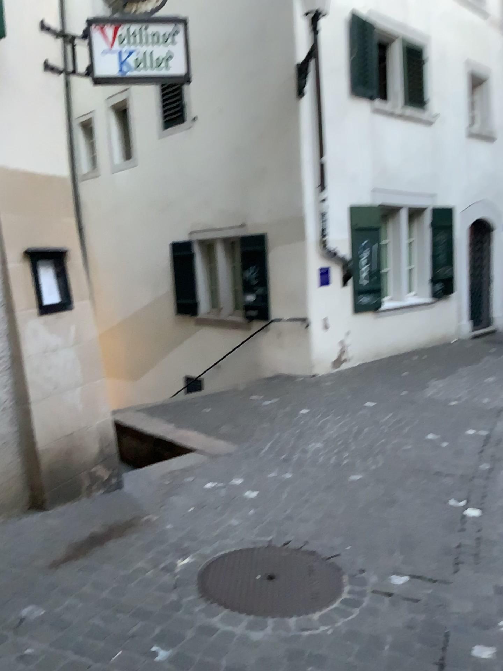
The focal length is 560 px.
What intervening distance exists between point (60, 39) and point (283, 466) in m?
3.60

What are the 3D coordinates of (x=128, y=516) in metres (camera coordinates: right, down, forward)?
(-0.77, 1.19, 3.54)

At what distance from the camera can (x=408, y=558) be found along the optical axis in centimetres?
294

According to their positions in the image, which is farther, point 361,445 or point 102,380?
point 361,445

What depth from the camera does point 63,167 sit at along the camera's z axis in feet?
13.4

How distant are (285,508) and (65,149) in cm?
301

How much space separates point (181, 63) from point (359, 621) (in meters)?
3.80

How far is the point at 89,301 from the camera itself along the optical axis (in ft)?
14.2

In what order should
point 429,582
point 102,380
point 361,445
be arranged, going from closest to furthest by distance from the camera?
point 429,582 → point 102,380 → point 361,445

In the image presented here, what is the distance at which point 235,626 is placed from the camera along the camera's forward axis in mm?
2289

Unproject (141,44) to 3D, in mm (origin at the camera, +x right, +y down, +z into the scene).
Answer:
(-784, -2040, 4020)

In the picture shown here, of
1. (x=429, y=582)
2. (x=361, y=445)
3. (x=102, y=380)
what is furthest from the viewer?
(x=361, y=445)

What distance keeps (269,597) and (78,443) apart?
199 centimetres

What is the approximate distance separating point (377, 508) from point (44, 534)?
6.70 feet

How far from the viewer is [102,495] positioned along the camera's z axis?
401 centimetres

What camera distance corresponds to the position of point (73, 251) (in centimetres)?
403

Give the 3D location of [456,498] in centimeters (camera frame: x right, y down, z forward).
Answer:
(139, 115, 377)

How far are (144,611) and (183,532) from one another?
34.7 inches

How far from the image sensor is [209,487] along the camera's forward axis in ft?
13.6

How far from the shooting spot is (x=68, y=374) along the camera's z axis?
12.9ft

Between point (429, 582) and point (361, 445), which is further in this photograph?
point (361, 445)

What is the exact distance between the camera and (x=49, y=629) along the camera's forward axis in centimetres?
224
